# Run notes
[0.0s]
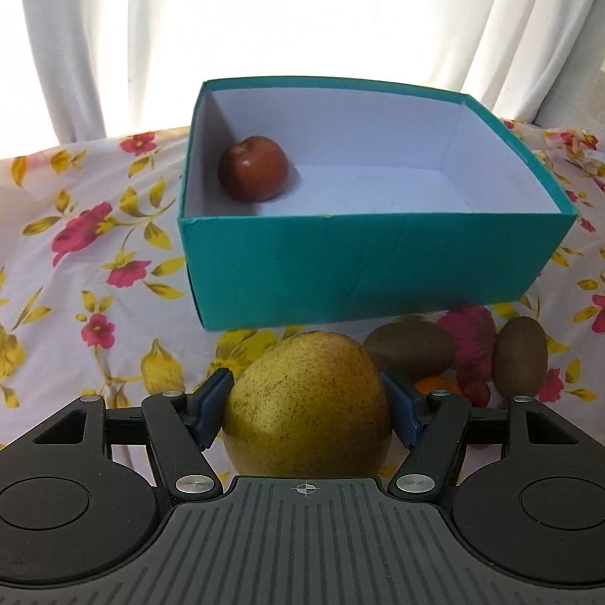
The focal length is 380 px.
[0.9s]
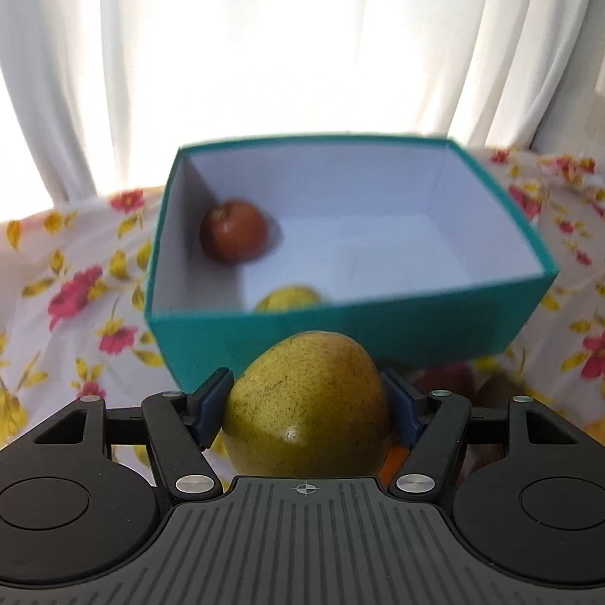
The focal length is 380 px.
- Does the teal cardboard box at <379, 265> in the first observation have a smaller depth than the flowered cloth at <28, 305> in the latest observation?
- Yes.
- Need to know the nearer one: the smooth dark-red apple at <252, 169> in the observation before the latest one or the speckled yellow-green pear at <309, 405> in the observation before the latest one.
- The speckled yellow-green pear.
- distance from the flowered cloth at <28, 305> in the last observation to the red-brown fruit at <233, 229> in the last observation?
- 244 mm.
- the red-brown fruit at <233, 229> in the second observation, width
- 68 mm.
